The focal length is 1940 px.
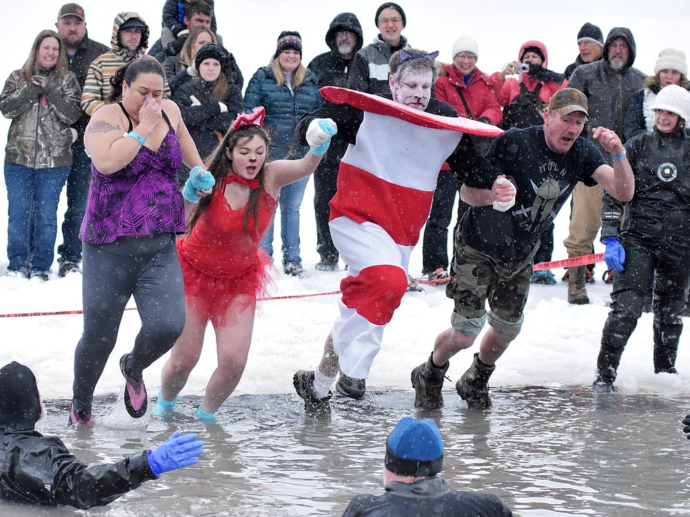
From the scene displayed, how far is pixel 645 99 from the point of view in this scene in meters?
17.6

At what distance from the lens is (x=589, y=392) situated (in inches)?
557

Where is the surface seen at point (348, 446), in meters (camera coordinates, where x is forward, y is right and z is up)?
(10.70, 0.02, -1.03)

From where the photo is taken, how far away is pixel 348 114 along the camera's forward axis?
1127cm

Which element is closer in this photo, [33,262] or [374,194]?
[374,194]

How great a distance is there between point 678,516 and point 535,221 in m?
4.23

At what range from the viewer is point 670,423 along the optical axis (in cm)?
1207

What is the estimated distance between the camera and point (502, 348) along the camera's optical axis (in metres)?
12.9

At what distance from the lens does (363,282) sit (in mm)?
11086

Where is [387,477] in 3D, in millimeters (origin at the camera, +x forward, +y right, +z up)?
(6195, 135, -698)

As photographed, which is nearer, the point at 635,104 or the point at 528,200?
the point at 528,200

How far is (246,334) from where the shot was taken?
1132 centimetres

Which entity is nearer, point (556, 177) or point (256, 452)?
point (256, 452)

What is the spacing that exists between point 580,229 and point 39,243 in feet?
17.7

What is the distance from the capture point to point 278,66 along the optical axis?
745 inches

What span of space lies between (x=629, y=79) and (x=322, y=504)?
11182 millimetres

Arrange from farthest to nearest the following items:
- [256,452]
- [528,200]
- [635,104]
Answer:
[635,104] > [528,200] > [256,452]

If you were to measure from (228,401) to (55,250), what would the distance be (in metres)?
8.05

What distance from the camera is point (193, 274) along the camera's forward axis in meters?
11.4

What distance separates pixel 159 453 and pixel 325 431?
4183 millimetres

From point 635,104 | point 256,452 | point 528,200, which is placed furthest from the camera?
point 635,104

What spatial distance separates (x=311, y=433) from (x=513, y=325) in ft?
6.74

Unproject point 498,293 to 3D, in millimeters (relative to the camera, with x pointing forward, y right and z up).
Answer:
(12843, 1014, -233)
